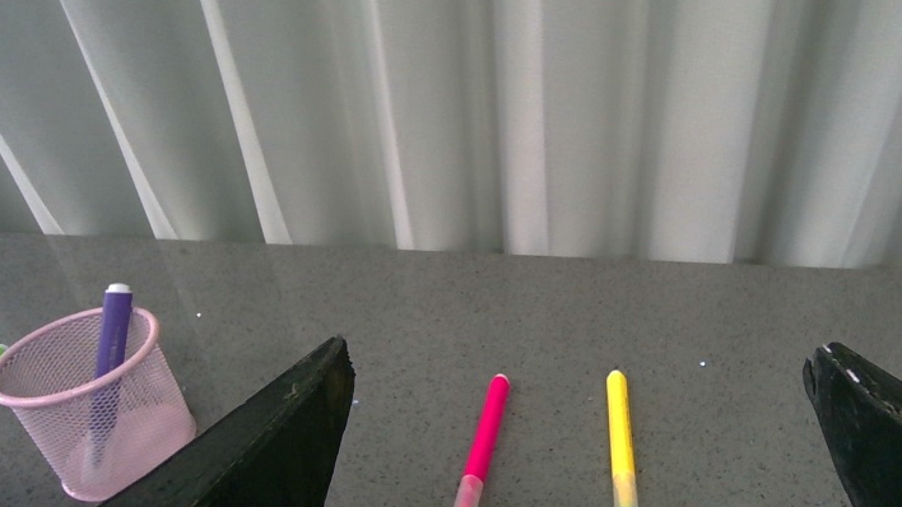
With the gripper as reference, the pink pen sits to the left.
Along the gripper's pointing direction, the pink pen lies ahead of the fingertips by 0.15 metres.
